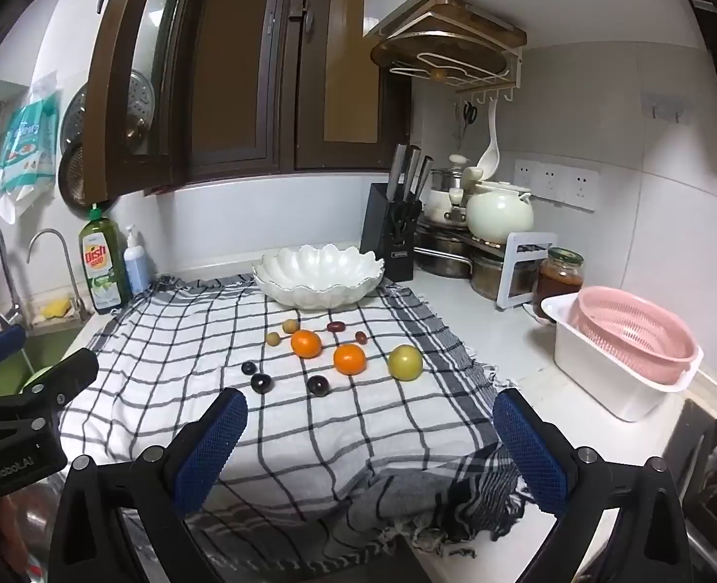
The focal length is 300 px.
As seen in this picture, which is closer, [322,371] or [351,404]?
[351,404]

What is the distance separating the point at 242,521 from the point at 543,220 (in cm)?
82.4

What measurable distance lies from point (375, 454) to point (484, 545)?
0.149 metres

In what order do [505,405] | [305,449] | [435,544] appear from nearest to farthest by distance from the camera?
1. [505,405]
2. [435,544]
3. [305,449]

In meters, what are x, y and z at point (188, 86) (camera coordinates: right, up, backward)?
(-0.508, 0.606, -0.630)

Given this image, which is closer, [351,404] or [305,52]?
[351,404]

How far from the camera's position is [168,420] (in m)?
0.305

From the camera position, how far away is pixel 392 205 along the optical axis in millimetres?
639

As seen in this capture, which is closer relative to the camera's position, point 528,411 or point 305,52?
point 528,411

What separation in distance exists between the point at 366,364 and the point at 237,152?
2.384 ft

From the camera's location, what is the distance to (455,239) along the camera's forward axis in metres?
0.724

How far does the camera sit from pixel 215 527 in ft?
0.663

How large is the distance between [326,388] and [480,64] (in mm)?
746

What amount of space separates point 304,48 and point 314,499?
0.992 metres

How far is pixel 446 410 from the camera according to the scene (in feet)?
1.128

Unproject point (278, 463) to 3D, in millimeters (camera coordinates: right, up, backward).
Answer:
(-87, -181, -275)

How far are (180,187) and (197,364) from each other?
1.604 ft

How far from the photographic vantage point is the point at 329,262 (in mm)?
759

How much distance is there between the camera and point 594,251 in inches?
20.31

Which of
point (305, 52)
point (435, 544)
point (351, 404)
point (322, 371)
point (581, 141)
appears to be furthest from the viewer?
point (305, 52)

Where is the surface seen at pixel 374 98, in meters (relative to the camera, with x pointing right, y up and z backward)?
(0.045, 0.598, -0.798)

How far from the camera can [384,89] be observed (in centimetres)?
77.4

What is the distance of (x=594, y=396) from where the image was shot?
0.327 m
